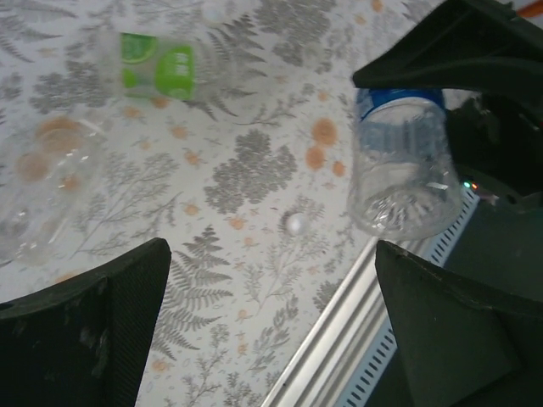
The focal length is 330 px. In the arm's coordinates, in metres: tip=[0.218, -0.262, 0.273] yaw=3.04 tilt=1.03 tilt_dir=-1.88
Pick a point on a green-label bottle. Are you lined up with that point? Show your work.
Green-label bottle: at (160, 66)
Where the gripper would land if lowered straight down: (202, 245)
Gap right in the picture ≈ -0.056 m
Gap up in the picture ≈ 0.185 m
Picture right, in the arm's axes = (cos(yaw), sin(yaw)) = (cos(3.04), sin(3.04)) = (-0.995, 0.101)
Picture up, in the arm's axes = (-sin(yaw), cos(yaw)) = (-0.101, -0.995)
Move = gap right × picture right + gap up × picture up = -0.056 × (-0.995, 0.101) + 0.185 × (-0.101, -0.995) = (0.037, -0.190) m
New position = tip + move = (0.218, -0.262) + (0.037, -0.190) = (0.255, -0.452) m
Length of the move = √(0.037² + (-0.190)²) = 0.194 m
Lined up (within 0.02 m)? 0.194 ≥ 0.02, so no
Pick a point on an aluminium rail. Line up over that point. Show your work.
Aluminium rail: at (340, 338)
Where the gripper would land if lowered straight down: (202, 245)
Gap right in the picture ≈ 0.188 m
Gap up in the picture ≈ -0.126 m
Picture right, in the arm's axes = (cos(yaw), sin(yaw)) = (cos(3.04), sin(3.04)) = (-0.995, 0.101)
Picture up, in the arm's axes = (-sin(yaw), cos(yaw)) = (-0.101, -0.995)
Move = gap right × picture right + gap up × picture up = 0.188 × (-0.995, 0.101) + (-0.126) × (-0.101, -0.995) = (-0.174, 0.144) m
New position = tip + move = (0.218, -0.262) + (-0.174, 0.144) = (0.044, -0.118) m
Length of the move = √((-0.174)² + 0.144²) = 0.226 m
Already lined up (within 0.02 m)? 0.226 ≥ 0.02, so no
